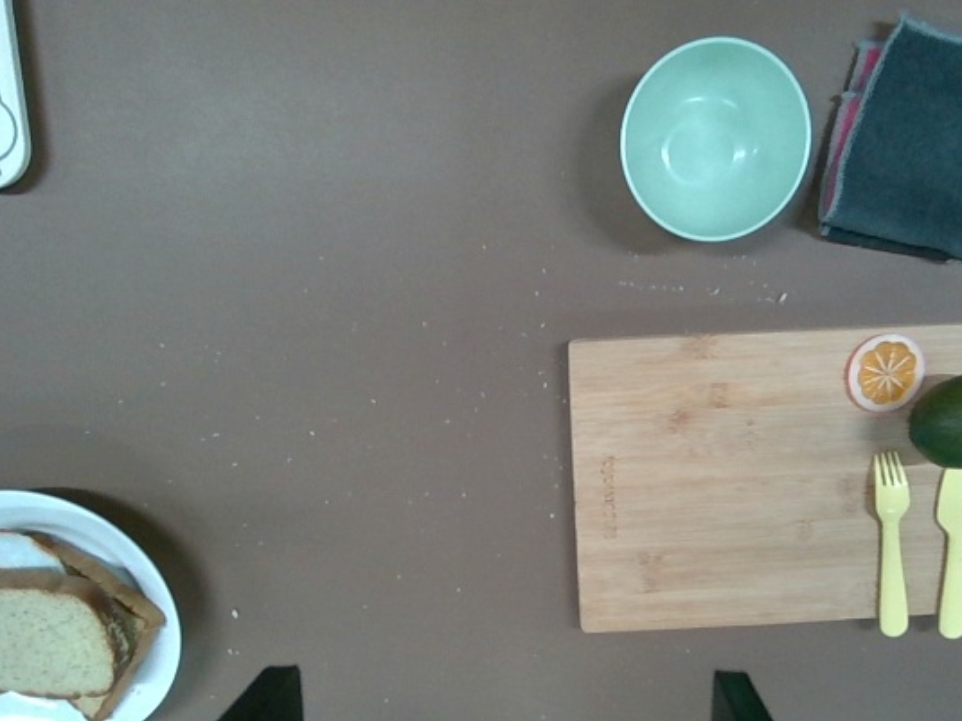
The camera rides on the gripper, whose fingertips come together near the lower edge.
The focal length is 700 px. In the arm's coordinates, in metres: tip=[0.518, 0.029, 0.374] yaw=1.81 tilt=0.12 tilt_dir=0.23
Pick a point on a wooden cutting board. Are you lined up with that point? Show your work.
Wooden cutting board: pixel (725, 448)
Going straight down, the gripper lands at: (540, 396)
Error right in the image ≈ 0.139 m
Error up in the image ≈ -0.039 m
Image right, in the arm's axes = (cos(yaw), sin(yaw)) = (cos(1.81), sin(1.81)) = (-0.237, 0.972)
Image up, in the arm's axes = (-sin(yaw), cos(yaw)) = (-0.972, -0.237)
Move = error right × image right + error up × image up = 0.139 × (-0.237, 0.972) + (-0.039) × (-0.972, -0.237) = (0.005, 0.144) m
Target = tip + move = (0.518, 0.029) + (0.005, 0.144) = (0.523, 0.173) m
Length of the move = √(0.005² + 0.144²) = 0.144 m
Lined up (within 0.02 m)? 0.144 ≥ 0.02, so no
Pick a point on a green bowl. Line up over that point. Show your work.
Green bowl: pixel (718, 121)
Going straight down, the gripper lands at: (540, 396)
Error right in the image ≈ 0.122 m
Error up in the image ≈ 0.189 m
Image right, in the arm's axes = (cos(yaw), sin(yaw)) = (cos(1.81), sin(1.81)) = (-0.237, 0.972)
Image up, in the arm's axes = (-sin(yaw), cos(yaw)) = (-0.972, -0.237)
Move = error right × image right + error up × image up = 0.122 × (-0.237, 0.972) + 0.189 × (-0.972, -0.237) = (-0.213, 0.074) m
Target = tip + move = (0.518, 0.029) + (-0.213, 0.074) = (0.305, 0.103) m
Length of the move = √((-0.213)² + 0.074²) = 0.225 m
Lined up already (within 0.02 m)? 0.225 ≥ 0.02, so no
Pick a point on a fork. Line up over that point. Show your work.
Fork: pixel (892, 495)
Going straight down, the gripper lands at: (540, 396)
Error right in the image ≈ 0.265 m
Error up in the image ≈ -0.075 m
Image right, in the arm's axes = (cos(yaw), sin(yaw)) = (cos(1.81), sin(1.81)) = (-0.237, 0.972)
Image up, in the arm's axes = (-sin(yaw), cos(yaw)) = (-0.972, -0.237)
Move = error right × image right + error up × image up = 0.265 × (-0.237, 0.972) + (-0.075) × (-0.972, -0.237) = (0.010, 0.275) m
Target = tip + move = (0.518, 0.029) + (0.010, 0.275) = (0.528, 0.304) m
Length of the move = √(0.010² + 0.275²) = 0.275 m
Lined up already (within 0.02 m)? 0.275 ≥ 0.02, so no
